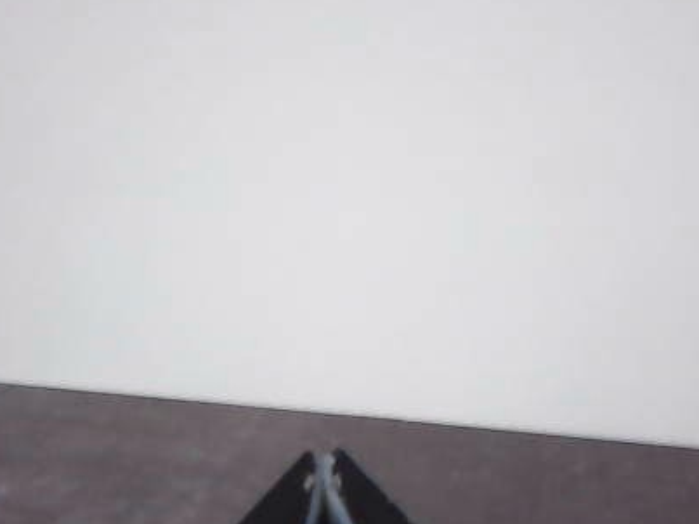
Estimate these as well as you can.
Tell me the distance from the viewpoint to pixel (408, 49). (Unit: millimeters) ~768 mm
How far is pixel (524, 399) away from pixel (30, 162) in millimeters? ~592 mm
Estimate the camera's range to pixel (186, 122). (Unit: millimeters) ~819 mm
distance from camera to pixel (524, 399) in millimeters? ~826 mm
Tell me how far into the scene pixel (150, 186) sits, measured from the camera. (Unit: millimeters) ~840 mm
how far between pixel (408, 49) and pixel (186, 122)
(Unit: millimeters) ~238 mm
